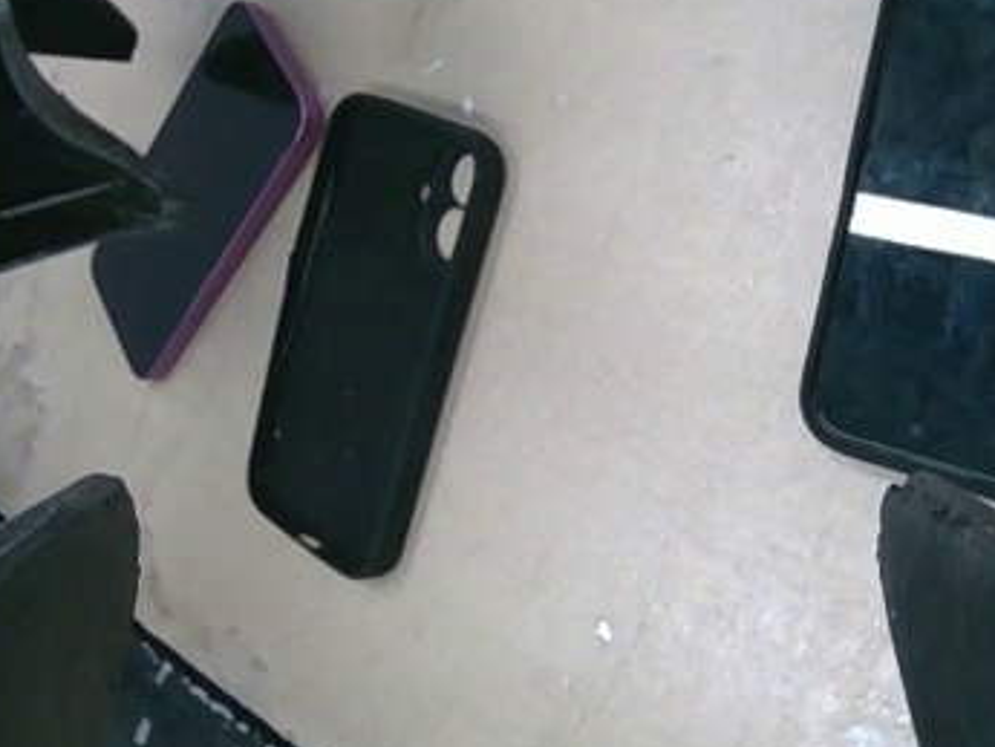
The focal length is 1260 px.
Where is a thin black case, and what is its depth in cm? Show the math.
Location: (376, 307)
Edge pixels: (307, 546), (427, 116)
Span in pixels = √((427 - 307)² + (546 - 116)²) = 446 px
Actual span ≈ 15.2 cm
Depth = focal length × actual span / span in pixels = 1260 × 15.2 / 446 = 42.9 cm
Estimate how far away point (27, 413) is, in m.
0.579
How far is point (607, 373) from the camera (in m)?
0.355
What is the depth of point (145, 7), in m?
0.517
